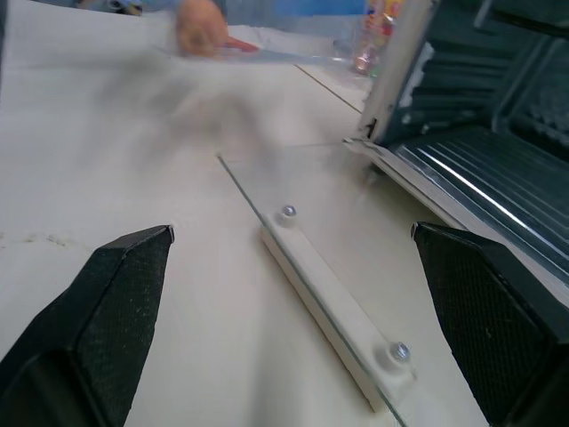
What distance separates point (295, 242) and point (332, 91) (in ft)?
1.181

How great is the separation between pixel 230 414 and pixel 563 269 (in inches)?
8.74

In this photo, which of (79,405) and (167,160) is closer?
(79,405)

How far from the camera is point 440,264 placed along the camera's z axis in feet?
0.290

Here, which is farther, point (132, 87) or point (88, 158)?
point (132, 87)

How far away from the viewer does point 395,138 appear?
1.074 ft

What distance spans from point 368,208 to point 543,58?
252 mm

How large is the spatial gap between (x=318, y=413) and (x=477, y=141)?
1.040ft

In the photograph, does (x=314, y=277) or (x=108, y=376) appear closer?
(x=108, y=376)

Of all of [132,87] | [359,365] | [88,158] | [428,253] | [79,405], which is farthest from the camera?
[132,87]

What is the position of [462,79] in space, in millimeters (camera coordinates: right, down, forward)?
(171, -126, 326)

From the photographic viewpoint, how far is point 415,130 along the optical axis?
336mm

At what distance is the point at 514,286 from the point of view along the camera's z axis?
6.4 cm

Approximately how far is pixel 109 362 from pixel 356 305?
14.0 cm

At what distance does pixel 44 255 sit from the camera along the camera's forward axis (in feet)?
0.619

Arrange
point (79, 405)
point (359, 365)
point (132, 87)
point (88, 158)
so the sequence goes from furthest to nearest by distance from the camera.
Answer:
point (132, 87), point (88, 158), point (359, 365), point (79, 405)

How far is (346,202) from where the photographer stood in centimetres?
29.3

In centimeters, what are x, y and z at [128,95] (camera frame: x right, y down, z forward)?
(-15.4, -12.0, 35.4)

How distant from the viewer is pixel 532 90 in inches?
14.41

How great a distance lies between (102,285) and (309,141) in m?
0.320

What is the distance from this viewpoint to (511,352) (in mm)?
63

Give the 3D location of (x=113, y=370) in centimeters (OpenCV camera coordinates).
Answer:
(-3.1, 2.9, 6.5)

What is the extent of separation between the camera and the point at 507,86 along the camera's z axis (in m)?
0.372
